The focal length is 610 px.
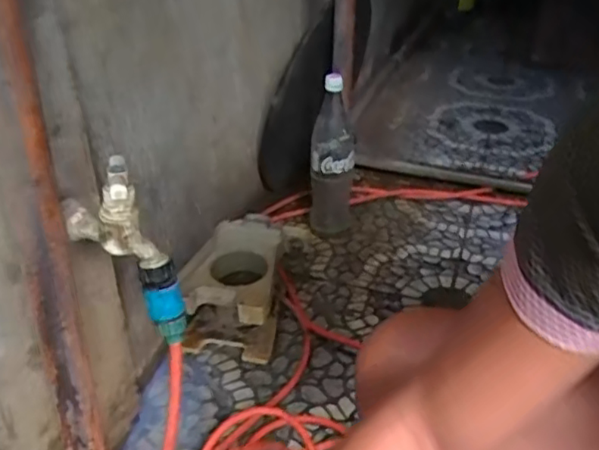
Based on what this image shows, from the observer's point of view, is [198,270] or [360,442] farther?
[198,270]

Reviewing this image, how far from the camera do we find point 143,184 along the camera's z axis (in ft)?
2.88

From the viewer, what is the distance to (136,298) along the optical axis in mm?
867

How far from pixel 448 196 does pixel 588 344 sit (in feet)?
3.50

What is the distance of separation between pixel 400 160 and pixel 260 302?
0.74 meters

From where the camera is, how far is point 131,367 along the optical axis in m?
0.83

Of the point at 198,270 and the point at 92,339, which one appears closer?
the point at 92,339

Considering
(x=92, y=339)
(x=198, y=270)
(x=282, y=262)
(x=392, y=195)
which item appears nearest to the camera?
(x=92, y=339)

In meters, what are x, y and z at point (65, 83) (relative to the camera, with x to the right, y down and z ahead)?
(-0.250, -0.151, 0.649)

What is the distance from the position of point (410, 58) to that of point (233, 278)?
145.2 cm

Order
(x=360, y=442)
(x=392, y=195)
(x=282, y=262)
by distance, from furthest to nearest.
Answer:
(x=392, y=195), (x=282, y=262), (x=360, y=442)

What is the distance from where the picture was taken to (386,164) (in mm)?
1472

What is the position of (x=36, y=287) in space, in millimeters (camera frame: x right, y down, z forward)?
(-225, 53, 518)

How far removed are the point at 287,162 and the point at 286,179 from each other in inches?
2.23

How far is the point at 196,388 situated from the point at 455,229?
63.5 cm

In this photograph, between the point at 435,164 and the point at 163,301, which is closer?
the point at 163,301

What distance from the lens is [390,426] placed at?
39.8cm

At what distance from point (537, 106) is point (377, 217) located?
77.3 cm

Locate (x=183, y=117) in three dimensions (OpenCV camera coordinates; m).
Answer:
(-0.182, -0.168, 0.954)

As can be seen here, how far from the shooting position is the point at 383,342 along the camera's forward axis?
0.52 m

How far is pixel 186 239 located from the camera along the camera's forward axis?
1.08 meters

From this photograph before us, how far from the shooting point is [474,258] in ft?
3.88

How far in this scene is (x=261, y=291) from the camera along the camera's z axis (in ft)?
3.03
